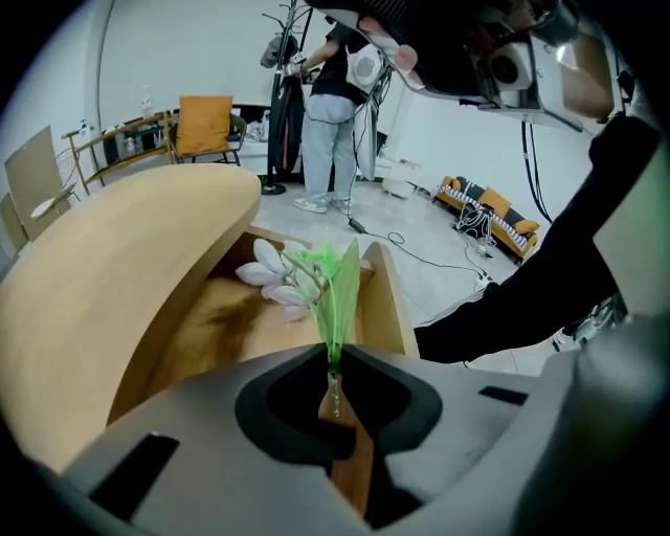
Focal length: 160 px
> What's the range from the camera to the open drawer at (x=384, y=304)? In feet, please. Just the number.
0.5
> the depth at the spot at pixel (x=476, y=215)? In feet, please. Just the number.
4.8
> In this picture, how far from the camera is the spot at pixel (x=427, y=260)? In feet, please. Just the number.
3.2
